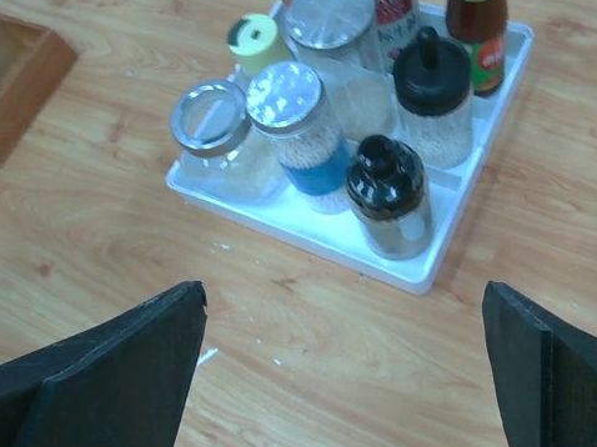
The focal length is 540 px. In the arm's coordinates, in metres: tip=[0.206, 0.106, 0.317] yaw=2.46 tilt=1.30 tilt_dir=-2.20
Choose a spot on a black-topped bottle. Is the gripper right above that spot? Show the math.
Black-topped bottle: at (385, 174)
Going straight down, the gripper lands at: (423, 407)
Offset right in the image ≈ -0.011 m
Offset up in the image ≈ 0.140 m
Image right, in the arm's axes = (cos(yaw), sin(yaw)) = (cos(2.46), sin(2.46)) = (-0.777, 0.630)
Image up, in the arm's axes = (-sin(yaw), cos(yaw)) = (-0.630, -0.777)
Move = offset right * image right + offset up * image up = -0.011 * (-0.777, 0.630) + 0.140 * (-0.630, -0.777) = (-0.080, -0.116) m
Target = tip + move = (0.206, 0.106) + (-0.080, -0.116) = (0.126, -0.010) m
Distance to move = sqrt((-0.080)^2 + (-0.116)^2) = 0.141 m
Lined up (within 0.02 m)? 0.141 >= 0.02, so no
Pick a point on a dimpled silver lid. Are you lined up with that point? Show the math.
Dimpled silver lid: at (285, 90)
Going straight down, the gripper lands at: (423, 407)
Offset right in the image ≈ -0.078 m
Offset up in the image ≈ 0.201 m
Image right, in the arm's axes = (cos(yaw), sin(yaw)) = (cos(2.46), sin(2.46)) = (-0.777, 0.630)
Image up, in the arm's axes = (-sin(yaw), cos(yaw)) = (-0.630, -0.777)
Move = offset right * image right + offset up * image up = -0.078 * (-0.777, 0.630) + 0.201 * (-0.630, -0.777) = (-0.066, -0.205) m
Target = tip + move = (0.206, 0.106) + (-0.066, -0.205) = (0.140, -0.099) m
Distance to move = sqrt((-0.066)^2 + (-0.205)^2) = 0.215 m
Lined up (within 0.02 m)? 0.215 >= 0.02, so no
